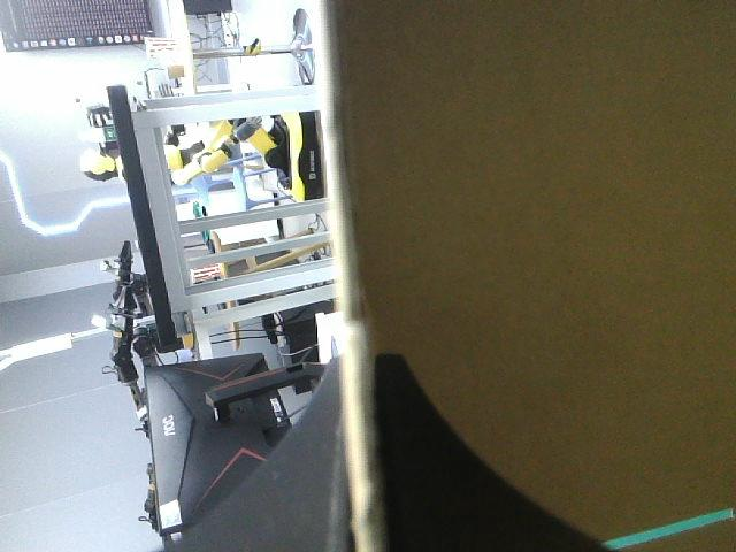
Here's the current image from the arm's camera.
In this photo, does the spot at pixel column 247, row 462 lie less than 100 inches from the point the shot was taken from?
yep

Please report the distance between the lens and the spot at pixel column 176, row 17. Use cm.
300.6 centimeters

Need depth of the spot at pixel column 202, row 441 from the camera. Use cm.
132.7 centimeters

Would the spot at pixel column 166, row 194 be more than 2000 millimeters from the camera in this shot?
nope

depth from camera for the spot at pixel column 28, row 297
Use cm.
365.5 centimeters

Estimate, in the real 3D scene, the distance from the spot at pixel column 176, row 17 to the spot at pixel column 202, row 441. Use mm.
2435 millimeters

